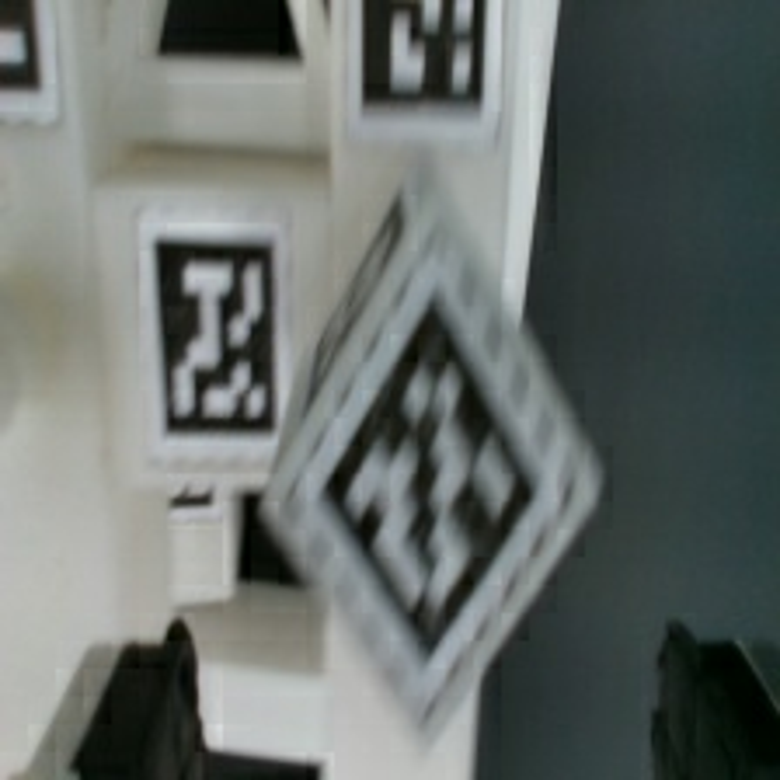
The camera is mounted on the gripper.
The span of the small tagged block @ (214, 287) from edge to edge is 1.0 inches.
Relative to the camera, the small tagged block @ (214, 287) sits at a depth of 3.8 inches.
